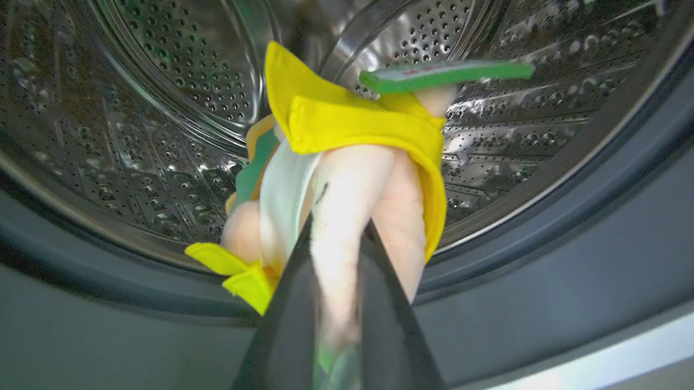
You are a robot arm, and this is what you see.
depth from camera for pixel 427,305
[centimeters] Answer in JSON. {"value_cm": 17.4}
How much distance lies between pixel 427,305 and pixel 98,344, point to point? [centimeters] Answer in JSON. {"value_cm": 17.1}
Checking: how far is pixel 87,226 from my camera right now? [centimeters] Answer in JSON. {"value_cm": 12.1}
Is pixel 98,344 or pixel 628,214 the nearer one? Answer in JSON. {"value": "pixel 98,344"}
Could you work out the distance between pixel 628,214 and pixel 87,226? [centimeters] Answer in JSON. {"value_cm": 26.6}
